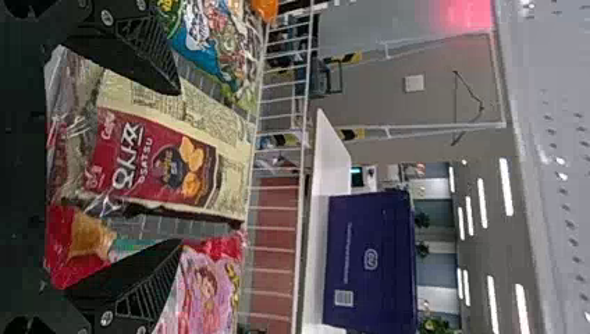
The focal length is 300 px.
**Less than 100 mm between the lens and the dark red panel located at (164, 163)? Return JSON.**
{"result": false}

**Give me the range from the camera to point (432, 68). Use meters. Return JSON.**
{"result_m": 2.150}

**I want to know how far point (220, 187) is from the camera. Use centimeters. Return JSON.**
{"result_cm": 31.9}

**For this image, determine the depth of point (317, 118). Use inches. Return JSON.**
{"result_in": 49.9}

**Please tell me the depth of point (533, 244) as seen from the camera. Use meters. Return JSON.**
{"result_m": 0.291}

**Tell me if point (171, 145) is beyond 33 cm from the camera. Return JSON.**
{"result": false}

